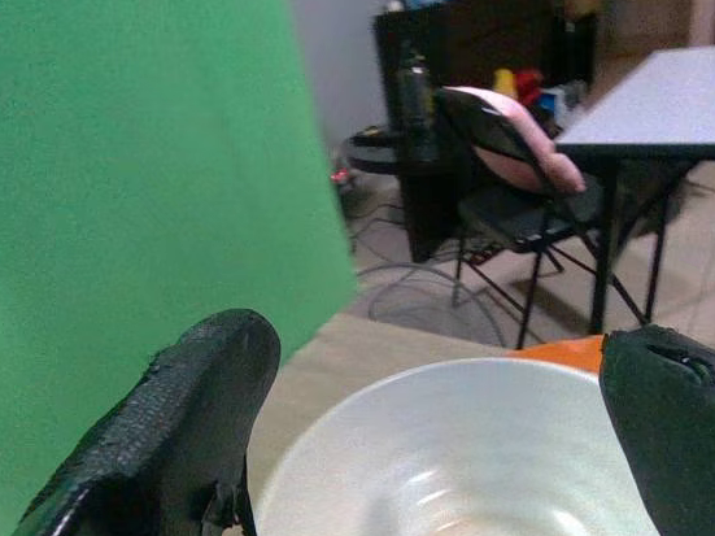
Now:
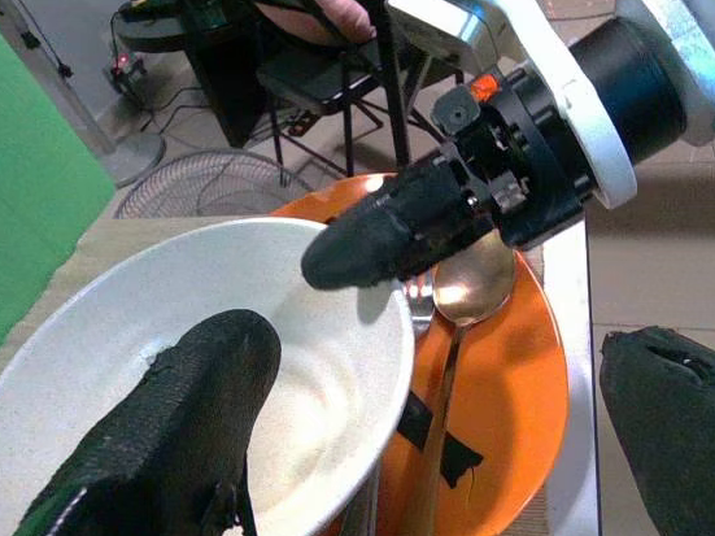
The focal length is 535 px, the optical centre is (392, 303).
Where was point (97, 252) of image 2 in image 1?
[333, 344]
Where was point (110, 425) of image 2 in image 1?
on the gripper
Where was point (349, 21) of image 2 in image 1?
[559, 175]
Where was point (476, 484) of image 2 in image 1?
out of view
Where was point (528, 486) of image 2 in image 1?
out of view
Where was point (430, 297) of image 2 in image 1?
hidden
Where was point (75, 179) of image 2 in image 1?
[332, 276]
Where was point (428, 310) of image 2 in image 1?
hidden
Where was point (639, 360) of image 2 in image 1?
on the gripper
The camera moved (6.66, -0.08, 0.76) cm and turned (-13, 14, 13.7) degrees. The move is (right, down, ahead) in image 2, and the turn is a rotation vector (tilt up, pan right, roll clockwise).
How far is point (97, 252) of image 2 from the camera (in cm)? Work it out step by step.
Match in image 1: (333, 344)
Lens distortion: small
Without the rotation = (333, 344) rotated by (13, -14, -13.7) degrees = (192, 251)
Shift in x = 192 - 97 = 95 px
Pixels from centre = 192 - 392 = -200 px
Depth = (focal length * move right - pixels from centre * move ahead) / shift = (535 * 6.66 - (-200) * 0.76) / 95 = (3563.1 - (-152)) / 95 = 3715.1 / 95 = 39.1 cm
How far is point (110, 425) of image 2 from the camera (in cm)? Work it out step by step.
Match in image 1: it moves with the camera, so can't triangulate
Estimated depth: about 6.4 cm
